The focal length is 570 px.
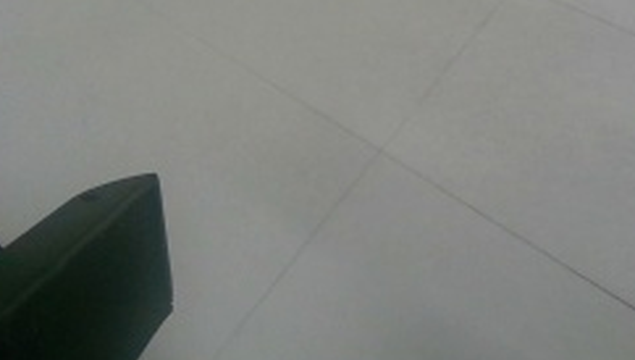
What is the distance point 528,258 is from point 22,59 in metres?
0.231

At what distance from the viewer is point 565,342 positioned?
0.538 feet

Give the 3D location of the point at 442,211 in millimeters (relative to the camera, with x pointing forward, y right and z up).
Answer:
(191, 43, -11)

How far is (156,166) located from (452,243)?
0.116m

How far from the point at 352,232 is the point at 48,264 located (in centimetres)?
13.2

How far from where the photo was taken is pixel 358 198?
20.0 cm

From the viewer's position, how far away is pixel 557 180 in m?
0.185

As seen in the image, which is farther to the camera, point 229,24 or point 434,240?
point 229,24

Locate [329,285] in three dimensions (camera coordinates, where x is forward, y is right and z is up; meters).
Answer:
(0.190, 0.005, -0.034)

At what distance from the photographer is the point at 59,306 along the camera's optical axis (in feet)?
0.230

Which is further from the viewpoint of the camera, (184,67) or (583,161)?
(184,67)

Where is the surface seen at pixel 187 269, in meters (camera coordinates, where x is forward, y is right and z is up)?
(0.205, -0.044, -0.031)

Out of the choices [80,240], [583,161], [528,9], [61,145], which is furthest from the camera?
[61,145]

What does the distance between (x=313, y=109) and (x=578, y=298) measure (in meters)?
0.116

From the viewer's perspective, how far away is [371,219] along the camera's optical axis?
19.6 centimetres

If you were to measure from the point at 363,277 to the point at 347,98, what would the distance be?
7.0 cm

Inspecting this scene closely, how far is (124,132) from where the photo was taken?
0.237 metres

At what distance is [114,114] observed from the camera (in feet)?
0.795

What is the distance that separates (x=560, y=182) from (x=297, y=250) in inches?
3.62

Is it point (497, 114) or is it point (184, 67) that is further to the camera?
point (184, 67)

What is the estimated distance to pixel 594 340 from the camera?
6.39 inches

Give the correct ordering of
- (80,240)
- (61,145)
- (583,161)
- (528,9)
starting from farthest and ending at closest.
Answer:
(61,145)
(528,9)
(583,161)
(80,240)

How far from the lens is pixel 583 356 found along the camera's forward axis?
161 mm
